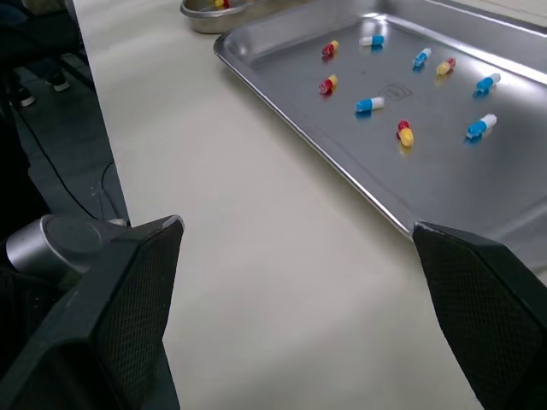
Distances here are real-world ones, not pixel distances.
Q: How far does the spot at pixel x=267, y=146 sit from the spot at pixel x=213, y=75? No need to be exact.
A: The spot at pixel x=213, y=75 and the spot at pixel x=267, y=146 sit about 0.13 m from each other.
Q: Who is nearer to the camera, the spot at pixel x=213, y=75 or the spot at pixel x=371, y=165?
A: Weighing the spot at pixel x=213, y=75 against the spot at pixel x=371, y=165 for camera distance, the nearer is the spot at pixel x=371, y=165.
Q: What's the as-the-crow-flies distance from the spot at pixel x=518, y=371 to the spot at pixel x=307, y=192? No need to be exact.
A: The distance from the spot at pixel x=518, y=371 to the spot at pixel x=307, y=192 is 0.14 m.
